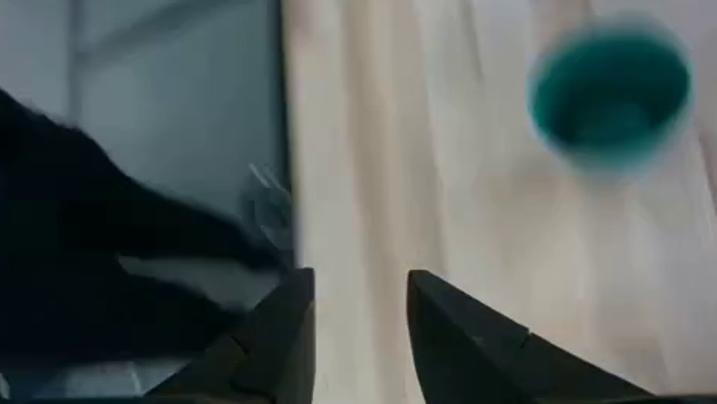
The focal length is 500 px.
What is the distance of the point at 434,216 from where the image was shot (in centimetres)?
42.0

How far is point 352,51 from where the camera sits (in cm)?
48.5

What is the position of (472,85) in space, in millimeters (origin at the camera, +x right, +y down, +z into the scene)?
(94, -96, 423)

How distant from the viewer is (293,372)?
0.213 ft

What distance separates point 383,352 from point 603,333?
16.6 cm

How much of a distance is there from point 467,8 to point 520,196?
6.71 inches

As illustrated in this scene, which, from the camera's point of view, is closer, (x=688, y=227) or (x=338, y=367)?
(x=688, y=227)

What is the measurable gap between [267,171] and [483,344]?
17.58 inches

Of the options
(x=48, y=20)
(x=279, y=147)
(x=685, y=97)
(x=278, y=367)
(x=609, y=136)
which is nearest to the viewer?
(x=278, y=367)

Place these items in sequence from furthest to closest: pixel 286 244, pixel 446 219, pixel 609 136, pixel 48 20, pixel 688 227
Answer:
pixel 48 20 > pixel 286 244 > pixel 446 219 > pixel 609 136 > pixel 688 227

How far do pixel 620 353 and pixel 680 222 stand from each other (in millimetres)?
95

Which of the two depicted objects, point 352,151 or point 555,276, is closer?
point 555,276

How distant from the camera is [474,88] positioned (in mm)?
423

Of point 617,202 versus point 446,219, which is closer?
point 617,202

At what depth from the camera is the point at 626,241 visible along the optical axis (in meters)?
0.35

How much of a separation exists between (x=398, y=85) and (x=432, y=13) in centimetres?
7.0

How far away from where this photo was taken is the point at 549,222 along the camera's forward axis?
37.8 cm

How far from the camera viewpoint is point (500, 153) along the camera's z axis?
0.40m

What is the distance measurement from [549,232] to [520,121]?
0.09m

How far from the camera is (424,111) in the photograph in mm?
439

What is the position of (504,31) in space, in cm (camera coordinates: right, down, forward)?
(11.9, -13.9, 41.8)

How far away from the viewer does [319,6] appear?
0.51m

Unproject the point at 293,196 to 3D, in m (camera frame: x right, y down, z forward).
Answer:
(-0.063, -0.005, 0.480)
